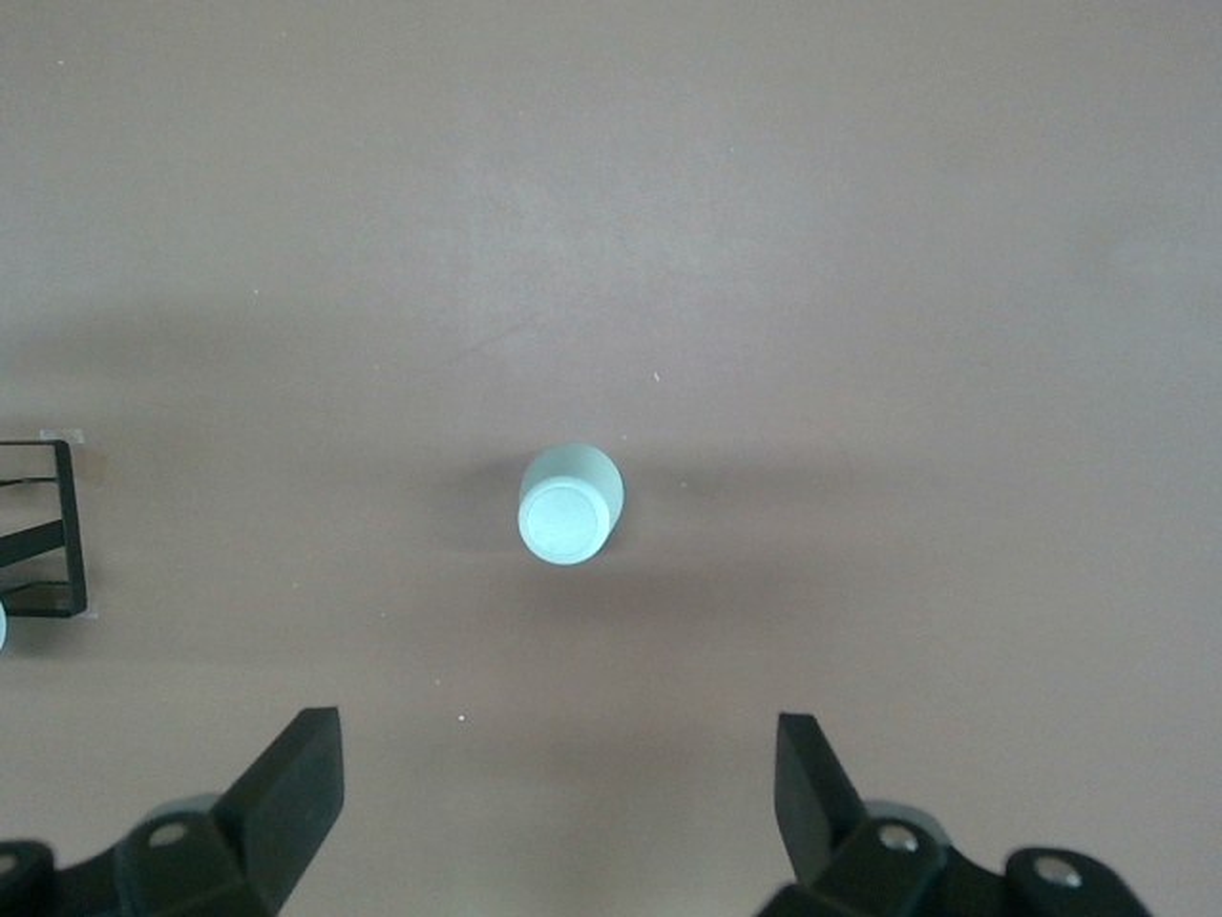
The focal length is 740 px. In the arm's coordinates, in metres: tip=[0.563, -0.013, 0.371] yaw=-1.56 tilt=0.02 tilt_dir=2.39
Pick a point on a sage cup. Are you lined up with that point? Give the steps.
Sage cup: at (568, 503)
Spot straight below the gripper: (600, 496)
Gap right in the image ≈ -0.019 m
Gap up in the image ≈ -0.003 m
Image right, in the arm's axes = (cos(yaw), sin(yaw)) = (cos(-1.56), sin(-1.56)) = (0.011, -1.000)
Image up, in the arm's axes = (-sin(yaw), cos(yaw)) = (1.000, 0.011)
Move = gap right × image right + gap up × image up = -0.019 × (0.011, -1.000) + (-0.003) × (1.000, 0.011) = (-0.003, 0.019) m
New position = tip + move = (0.563, -0.013) + (-0.003, 0.019) = (0.560, 0.006) m
Length of the move = √((-0.003)² + 0.019²) = 0.019 m
Lined up (within 0.02 m)? 0.019 < 0.02, so yes
